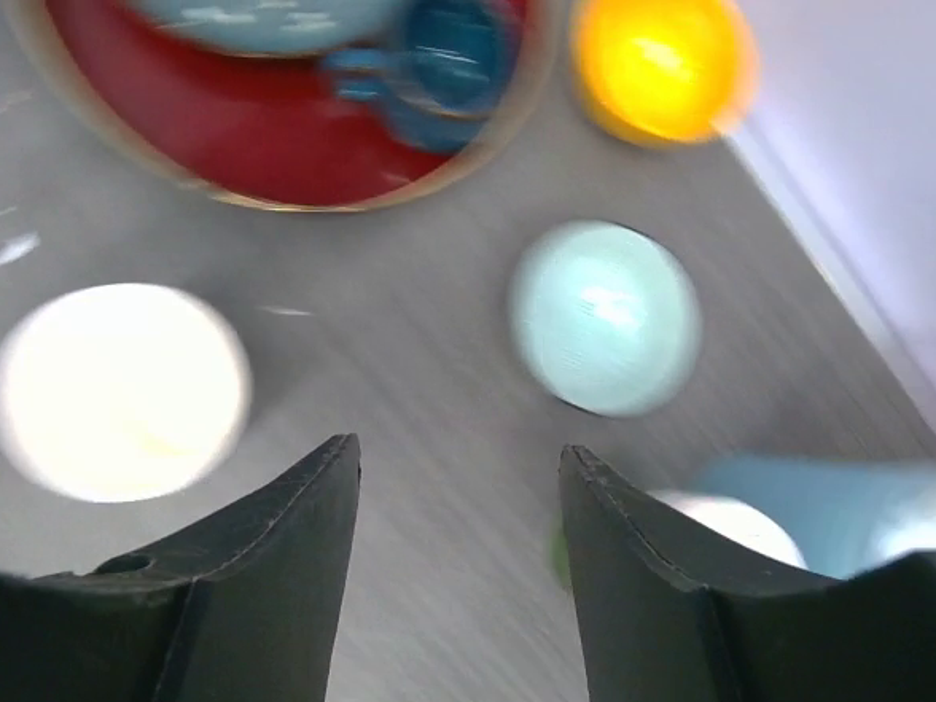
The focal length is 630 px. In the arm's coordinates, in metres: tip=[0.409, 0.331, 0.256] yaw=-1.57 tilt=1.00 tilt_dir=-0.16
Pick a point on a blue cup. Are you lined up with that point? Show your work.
Blue cup: at (436, 83)
Going straight down, the gripper lands at: (367, 448)
Gap right in the image ~ 0.031 m
Gap up in the image ~ 0.218 m
Image right, in the arm's axes = (cos(yaw), sin(yaw)) = (cos(-1.57), sin(-1.57)) = (0.001, -1.000)
Image up, in the arm's axes = (-sin(yaw), cos(yaw)) = (1.000, 0.001)
Move = gap right * image right + gap up * image up = 0.031 * (0.001, -1.000) + 0.218 * (1.000, 0.001) = (0.218, -0.031) m
New position = tip + move = (0.409, 0.331) + (0.218, -0.031) = (0.627, 0.300) m
Distance to move = sqrt(0.218**2 + (-0.031)**2) = 0.220 m
Lined up (within 0.02 m)? 0.220 >= 0.02, so no
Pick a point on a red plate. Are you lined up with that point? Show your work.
Red plate: at (255, 128)
Going straight down, the gripper lands at: (367, 448)
Gap right in the image ~ -0.074 m
Gap up in the image ~ 0.190 m
Image right, in the arm's axes = (cos(yaw), sin(yaw)) = (cos(-1.57), sin(-1.57)) = (0.001, -1.000)
Image up, in the arm's axes = (-sin(yaw), cos(yaw)) = (1.000, 0.001)
Move = gap right * image right + gap up * image up = -0.074 * (0.001, -1.000) + 0.190 * (1.000, 0.001) = (0.190, 0.074) m
New position = tip + move = (0.409, 0.331) + (0.190, 0.074) = (0.599, 0.405) m
Distance to move = sqrt(0.190**2 + 0.074**2) = 0.204 m
Lined up (within 0.02 m)? 0.204 >= 0.02, so no
